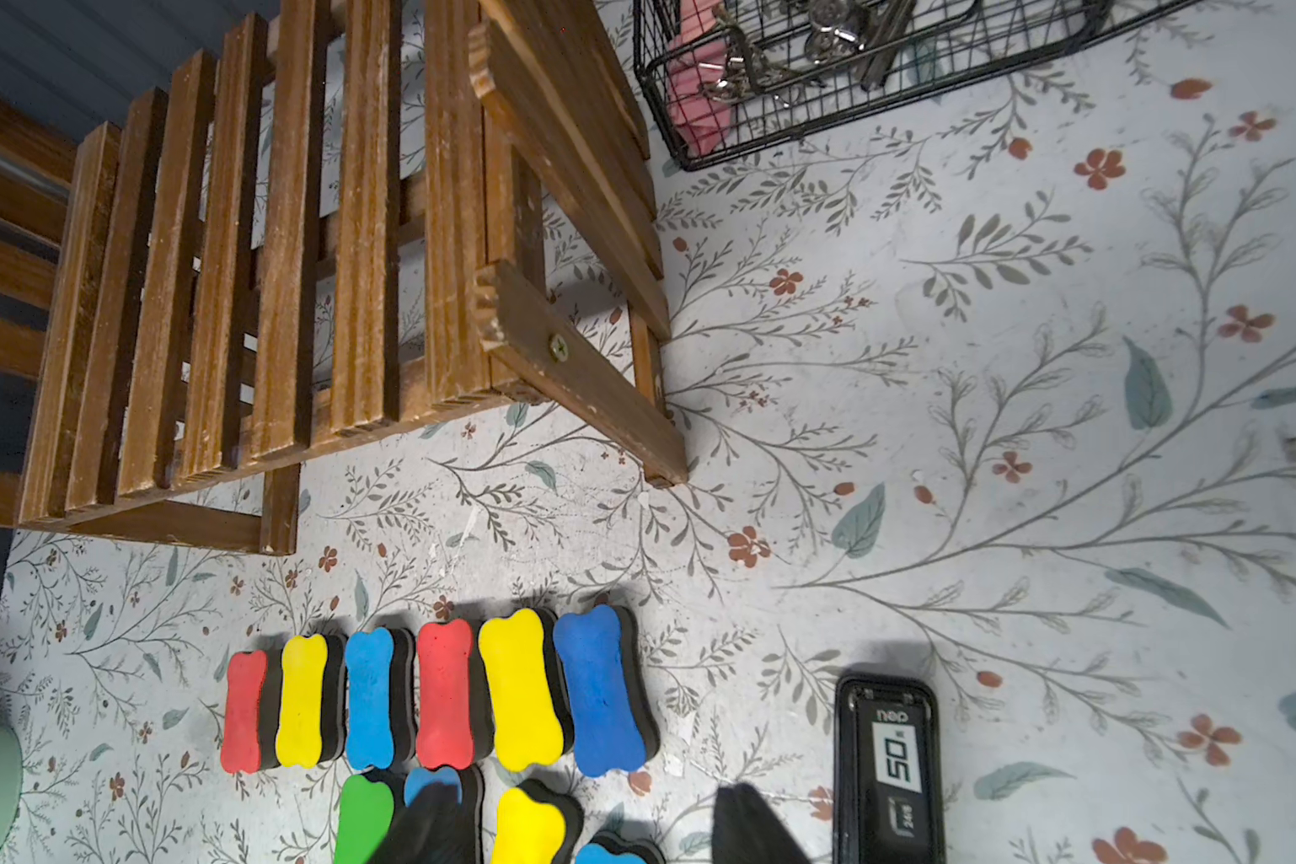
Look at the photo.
**Question:** Can I get the width of the blue eraser near (619, 739) (centimetres)?
**Answer:** 4

**Question:** I'm wondering whether the yellow eraser near (512, 641) is less wide than 8 cm.
**Answer:** yes

**Question:** What's the z-distance of the blue eraser near (619, 739) from the camera (centimetres)?
**Answer:** 26

